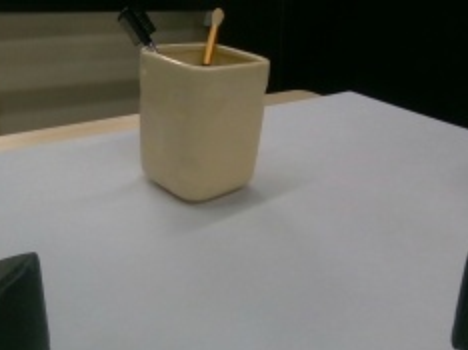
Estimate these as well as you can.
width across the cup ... 3.8 in.
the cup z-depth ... 12.4 in.
